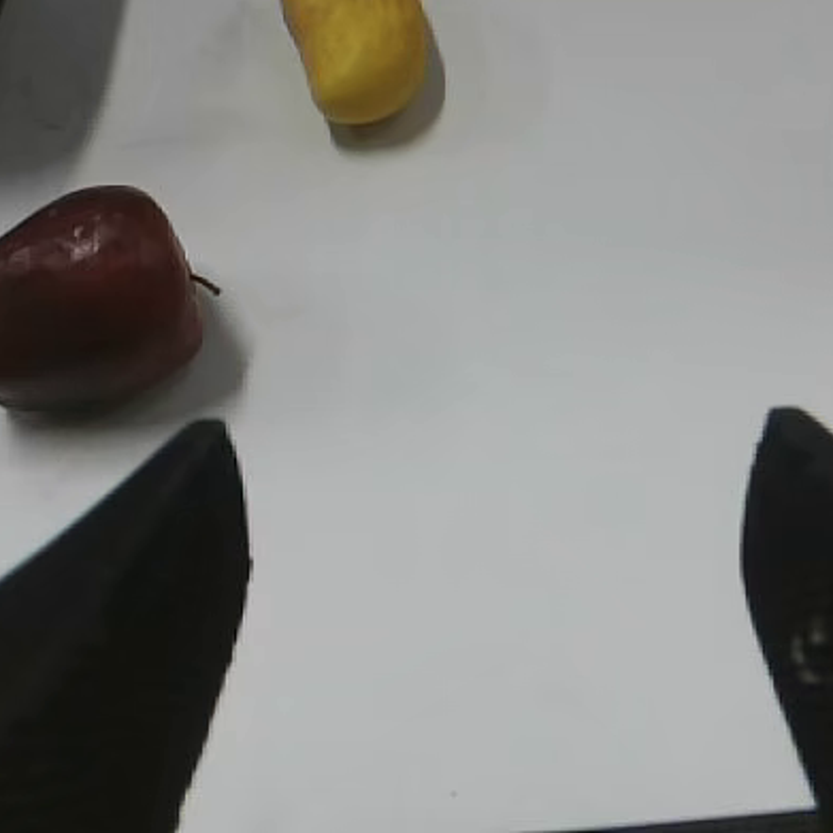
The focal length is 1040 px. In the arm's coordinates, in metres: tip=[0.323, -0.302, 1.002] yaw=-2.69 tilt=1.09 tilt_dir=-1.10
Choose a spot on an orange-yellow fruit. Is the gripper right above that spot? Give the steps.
Orange-yellow fruit: pixel (354, 18)
Spot straight below the gripper: below the image
Gap right in the image: about -0.064 m
Gap up in the image: about 0.324 m
Image right, in the arm's axes = (cos(yaw), sin(yaw)) = (cos(-2.69), sin(-2.69)) = (-0.900, -0.436)
Image up, in the arm's axes = (-sin(yaw), cos(yaw)) = (0.436, -0.900)
Move = gap right * image right + gap up * image up = -0.064 * (-0.900, -0.436) + 0.324 * (0.436, -0.900) = (0.199, -0.264) m
Goal = tip + move = (0.323, -0.302) + (0.199, -0.264) = (0.522, -0.566) m
Distance to move = sqrt(0.199^2 + (-0.264)^2) = 0.331 m
Lined up (within 0.02 m)? 0.331 >= 0.02, so no
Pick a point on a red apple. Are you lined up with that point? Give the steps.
Red apple: pixel (73, 297)
Spot straight below the gripper: below the image
Gap right in the image: about -0.143 m
Gap up in the image: about 0.159 m
Image right, in the arm's axes = (cos(yaw), sin(yaw)) = (cos(-2.69), sin(-2.69)) = (-0.900, -0.436)
Image up, in the arm's axes = (-sin(yaw), cos(yaw)) = (0.436, -0.900)
Move = gap right * image right + gap up * image up = -0.143 * (-0.900, -0.436) + 0.159 * (0.436, -0.900) = (0.198, -0.081) m
Goal = tip + move = (0.323, -0.302) + (0.198, -0.081) = (0.521, -0.383) m
Distance to move = sqrt(0.198^2 + (-0.081)^2) = 0.214 m
Lined up (within 0.02 m)? 0.214 >= 0.02, so no
